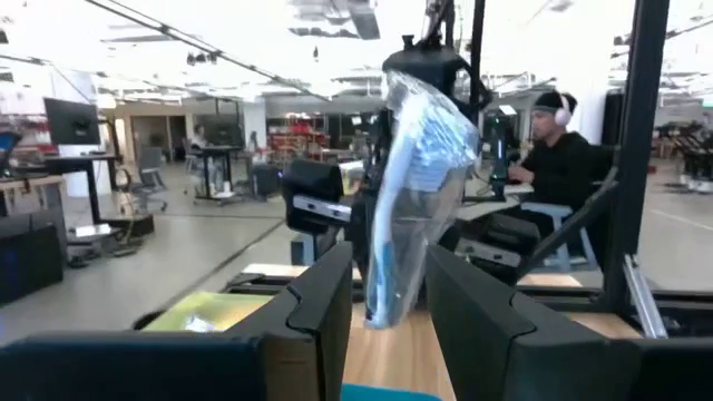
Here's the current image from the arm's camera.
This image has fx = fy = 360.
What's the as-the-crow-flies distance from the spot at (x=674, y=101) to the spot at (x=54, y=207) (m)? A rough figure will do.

The real-world distance between the spot at (x=674, y=101) and the spot at (x=54, y=207) is approximately 7.03 m.

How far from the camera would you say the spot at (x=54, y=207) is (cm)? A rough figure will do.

The spot at (x=54, y=207) is at a depth of 308 cm.

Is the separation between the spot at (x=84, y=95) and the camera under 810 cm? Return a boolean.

True

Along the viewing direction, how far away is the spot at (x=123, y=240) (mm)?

From the viewpoint of this photo, the spot at (x=123, y=240) is 3894 mm away.

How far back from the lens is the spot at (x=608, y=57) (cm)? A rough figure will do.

The spot at (x=608, y=57) is at a depth of 430 cm.

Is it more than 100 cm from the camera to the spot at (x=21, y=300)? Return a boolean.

True

